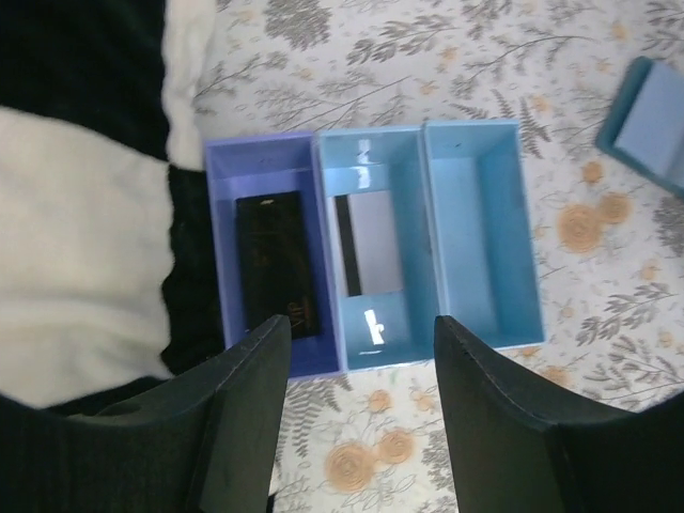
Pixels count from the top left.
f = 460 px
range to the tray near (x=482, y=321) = 38.8 cm.
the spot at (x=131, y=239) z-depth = 26.2 cm.
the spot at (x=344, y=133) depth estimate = 31.9 cm.
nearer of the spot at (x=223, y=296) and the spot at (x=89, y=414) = The spot at (x=89, y=414).
